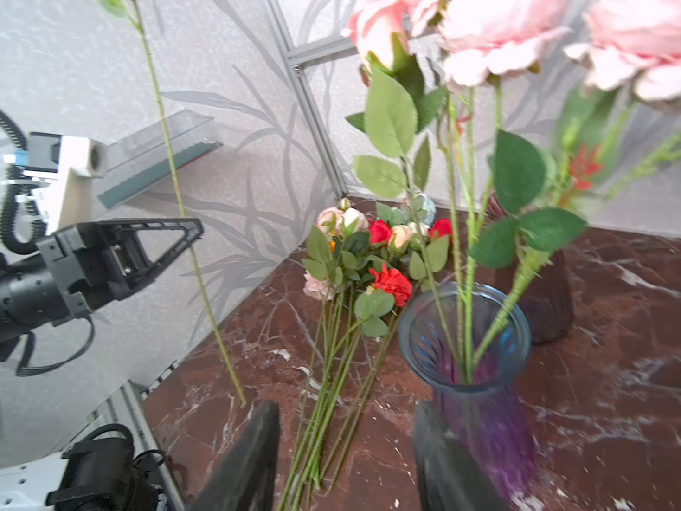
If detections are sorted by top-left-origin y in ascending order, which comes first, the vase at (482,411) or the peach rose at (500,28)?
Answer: The peach rose
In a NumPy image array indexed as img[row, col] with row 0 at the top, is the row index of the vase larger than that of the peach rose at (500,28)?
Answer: Yes
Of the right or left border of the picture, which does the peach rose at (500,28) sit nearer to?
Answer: Right
